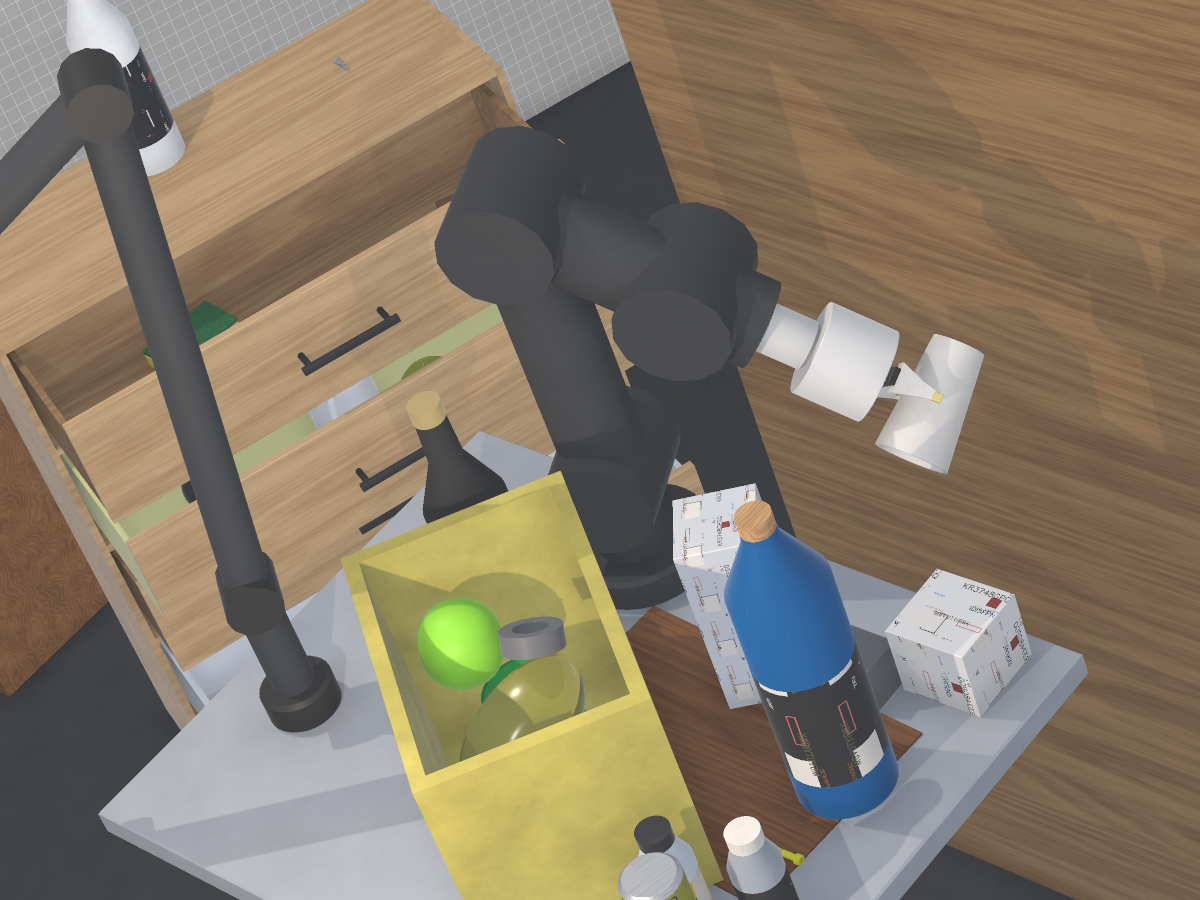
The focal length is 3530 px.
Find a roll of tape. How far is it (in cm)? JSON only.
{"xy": [532, 638], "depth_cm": 288.7}
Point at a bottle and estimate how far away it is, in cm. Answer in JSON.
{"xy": [756, 863], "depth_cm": 276.4}
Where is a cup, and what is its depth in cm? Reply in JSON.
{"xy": [930, 420], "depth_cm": 295.1}
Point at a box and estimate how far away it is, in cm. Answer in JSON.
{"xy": [958, 642], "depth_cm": 291.5}
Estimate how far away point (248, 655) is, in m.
4.423
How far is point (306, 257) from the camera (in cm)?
422.0
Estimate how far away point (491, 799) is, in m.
2.776
